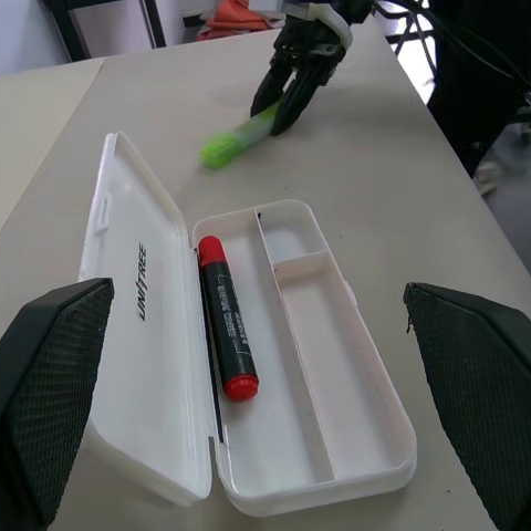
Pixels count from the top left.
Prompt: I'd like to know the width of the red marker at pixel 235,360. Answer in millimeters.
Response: Close to 16 mm.

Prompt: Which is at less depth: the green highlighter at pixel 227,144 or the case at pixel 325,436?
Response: the case

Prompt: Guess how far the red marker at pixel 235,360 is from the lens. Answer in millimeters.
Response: 205 mm, roughly.

